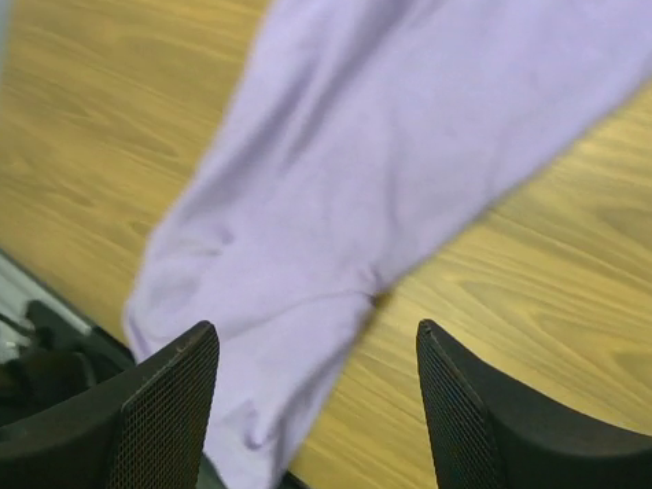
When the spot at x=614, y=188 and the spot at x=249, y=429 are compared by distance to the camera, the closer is the spot at x=614, y=188.
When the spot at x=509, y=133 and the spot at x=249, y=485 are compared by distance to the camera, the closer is the spot at x=509, y=133.
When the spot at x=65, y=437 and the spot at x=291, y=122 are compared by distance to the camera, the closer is the spot at x=65, y=437.
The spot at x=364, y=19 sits 32.0 cm from the camera.
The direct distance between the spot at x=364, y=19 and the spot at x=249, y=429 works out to 28.6 cm.
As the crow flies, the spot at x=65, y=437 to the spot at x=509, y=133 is 27.0 cm.
